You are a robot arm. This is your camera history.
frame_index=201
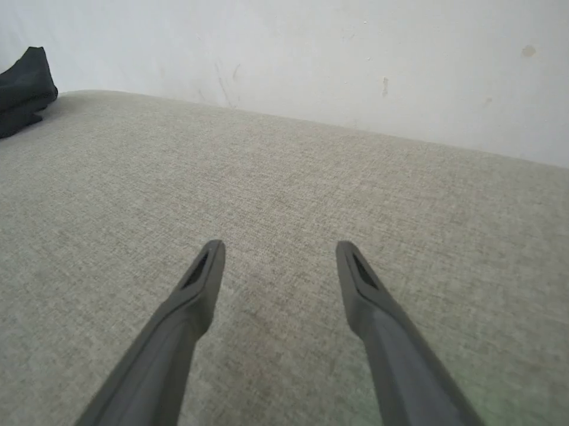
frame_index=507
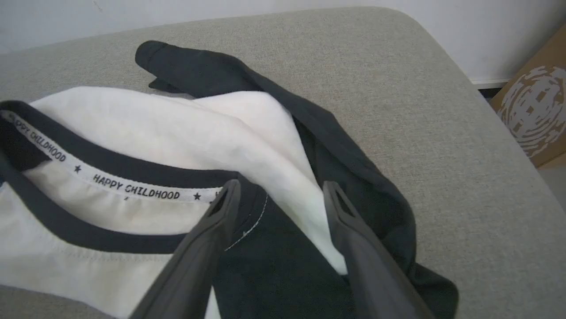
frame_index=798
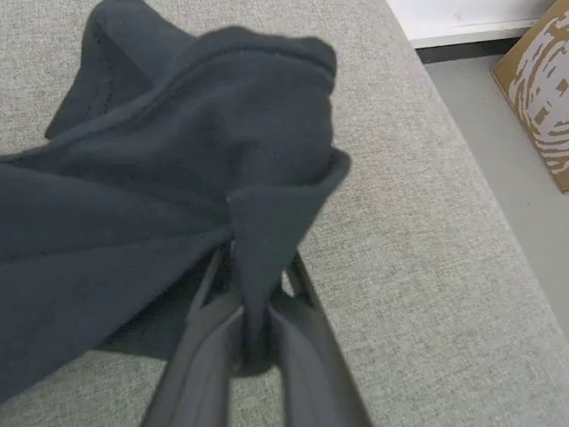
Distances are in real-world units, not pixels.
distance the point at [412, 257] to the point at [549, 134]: 0.591 m
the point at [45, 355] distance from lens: 0.129 m
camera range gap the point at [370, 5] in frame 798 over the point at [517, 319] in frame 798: 0.068 m
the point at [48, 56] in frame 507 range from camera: 0.290 m
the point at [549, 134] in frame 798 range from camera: 0.651 m
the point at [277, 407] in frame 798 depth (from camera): 0.150 m
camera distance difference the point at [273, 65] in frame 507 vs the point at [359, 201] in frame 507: 0.098 m
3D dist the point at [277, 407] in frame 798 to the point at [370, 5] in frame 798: 0.231 m
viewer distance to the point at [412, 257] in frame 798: 0.187 m
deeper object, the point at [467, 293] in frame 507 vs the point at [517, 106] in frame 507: The point at [517, 106] in frame 507
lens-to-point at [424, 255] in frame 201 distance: 0.124 m
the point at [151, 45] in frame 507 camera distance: 0.223 m
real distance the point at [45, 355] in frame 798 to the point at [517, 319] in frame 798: 0.184 m
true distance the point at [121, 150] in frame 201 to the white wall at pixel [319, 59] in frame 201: 0.258 m
